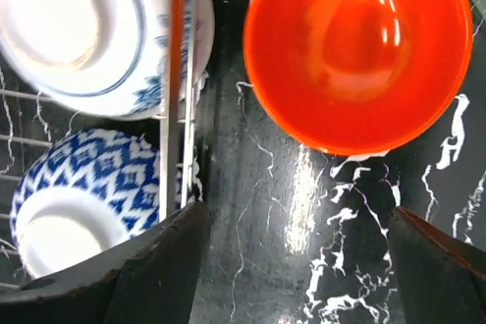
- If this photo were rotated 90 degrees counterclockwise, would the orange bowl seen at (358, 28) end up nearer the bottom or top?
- top
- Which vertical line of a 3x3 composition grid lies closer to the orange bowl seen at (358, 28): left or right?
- right
